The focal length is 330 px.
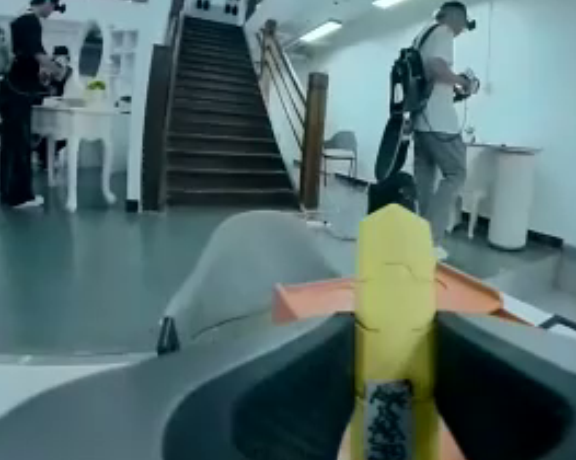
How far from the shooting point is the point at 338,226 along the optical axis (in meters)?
2.692

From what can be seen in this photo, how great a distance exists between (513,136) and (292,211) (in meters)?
2.079

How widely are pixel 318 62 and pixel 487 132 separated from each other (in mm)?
3988

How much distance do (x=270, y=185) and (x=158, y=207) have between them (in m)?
1.089

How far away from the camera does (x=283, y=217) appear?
0.955m

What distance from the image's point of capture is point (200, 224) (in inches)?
101.64

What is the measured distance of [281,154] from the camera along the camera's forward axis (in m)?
3.633

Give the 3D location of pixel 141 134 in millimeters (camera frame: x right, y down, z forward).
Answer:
(-1187, -700, 2597)

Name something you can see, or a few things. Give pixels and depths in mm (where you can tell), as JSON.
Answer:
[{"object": "box", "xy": [309, 299], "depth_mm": 391}, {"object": "knife", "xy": [395, 412]}]

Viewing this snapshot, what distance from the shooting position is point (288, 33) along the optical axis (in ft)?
16.440

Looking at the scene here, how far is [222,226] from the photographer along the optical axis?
921 millimetres

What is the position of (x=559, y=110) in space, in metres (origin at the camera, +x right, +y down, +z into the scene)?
(1.991, -0.828, 1.788)

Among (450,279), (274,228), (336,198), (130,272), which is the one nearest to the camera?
(450,279)

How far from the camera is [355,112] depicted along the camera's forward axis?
4.464 m

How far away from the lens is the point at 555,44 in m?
1.694

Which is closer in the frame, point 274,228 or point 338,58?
point 274,228

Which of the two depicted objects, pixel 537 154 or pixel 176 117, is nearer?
pixel 537 154

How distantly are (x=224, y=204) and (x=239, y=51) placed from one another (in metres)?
3.432
